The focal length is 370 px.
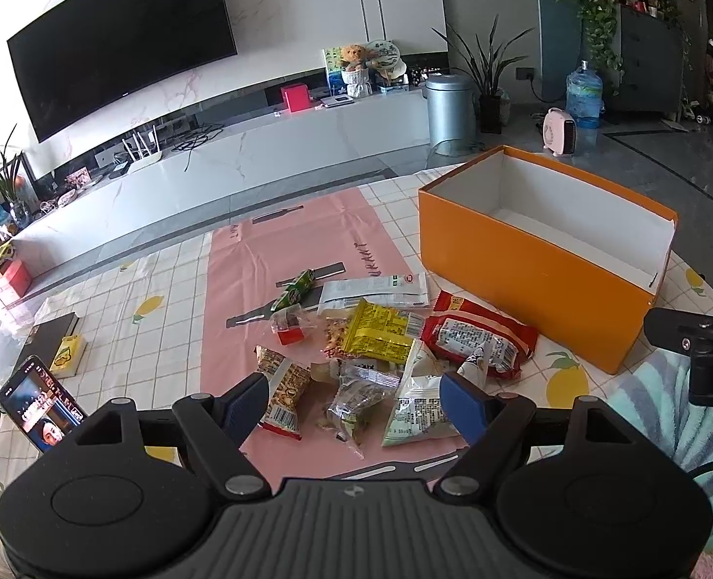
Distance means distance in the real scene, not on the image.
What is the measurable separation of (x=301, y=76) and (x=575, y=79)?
5.949 feet

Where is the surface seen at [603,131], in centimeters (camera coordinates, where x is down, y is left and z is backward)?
(-110.9, -173.2, -195.8)

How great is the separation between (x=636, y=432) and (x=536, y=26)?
2.796 m

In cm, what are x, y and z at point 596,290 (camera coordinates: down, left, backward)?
(0.1, -22.9, -29.5)

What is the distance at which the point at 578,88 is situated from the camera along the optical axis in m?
1.867

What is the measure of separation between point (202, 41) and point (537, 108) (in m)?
2.240

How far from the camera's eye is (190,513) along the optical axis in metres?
0.048

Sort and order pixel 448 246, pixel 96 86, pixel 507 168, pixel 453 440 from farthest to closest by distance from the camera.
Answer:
1. pixel 96 86
2. pixel 507 168
3. pixel 448 246
4. pixel 453 440

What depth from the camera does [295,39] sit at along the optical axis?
5.214 ft

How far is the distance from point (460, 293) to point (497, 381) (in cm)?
13.7

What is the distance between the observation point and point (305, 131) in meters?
1.709

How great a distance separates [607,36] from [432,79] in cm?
161.9

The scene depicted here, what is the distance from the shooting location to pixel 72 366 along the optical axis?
1.429 ft

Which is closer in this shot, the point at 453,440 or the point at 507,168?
the point at 453,440

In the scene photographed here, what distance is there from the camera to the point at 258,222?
26.19 inches

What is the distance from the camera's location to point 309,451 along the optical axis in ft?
1.063

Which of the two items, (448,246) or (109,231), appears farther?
(109,231)

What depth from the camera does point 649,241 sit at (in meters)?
0.389

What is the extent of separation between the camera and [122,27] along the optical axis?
116.7 centimetres

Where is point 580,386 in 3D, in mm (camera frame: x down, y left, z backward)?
(102, -235, -324)

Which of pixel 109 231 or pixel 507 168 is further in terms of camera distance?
pixel 109 231

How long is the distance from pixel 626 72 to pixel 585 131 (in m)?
0.734

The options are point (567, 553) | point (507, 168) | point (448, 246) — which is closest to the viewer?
point (567, 553)
